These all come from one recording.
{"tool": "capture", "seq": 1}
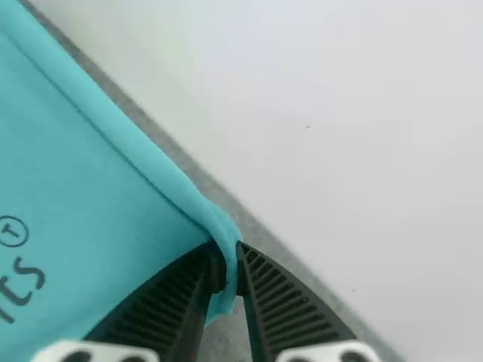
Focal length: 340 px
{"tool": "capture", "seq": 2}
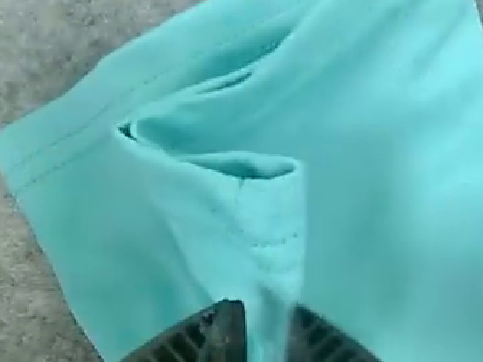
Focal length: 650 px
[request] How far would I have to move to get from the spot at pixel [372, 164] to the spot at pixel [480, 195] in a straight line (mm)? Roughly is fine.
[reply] Roughly 35 mm in a straight line.
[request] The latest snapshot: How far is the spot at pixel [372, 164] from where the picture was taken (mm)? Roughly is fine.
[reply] Somewhere near 185 mm.
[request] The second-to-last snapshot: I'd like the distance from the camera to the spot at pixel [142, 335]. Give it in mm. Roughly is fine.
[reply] Roughly 80 mm from the viewpoint.
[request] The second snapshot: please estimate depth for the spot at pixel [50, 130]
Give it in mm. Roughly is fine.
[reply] I'd say 182 mm.
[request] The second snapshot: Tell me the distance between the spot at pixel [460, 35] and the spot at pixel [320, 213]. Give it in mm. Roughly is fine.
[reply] roughly 64 mm
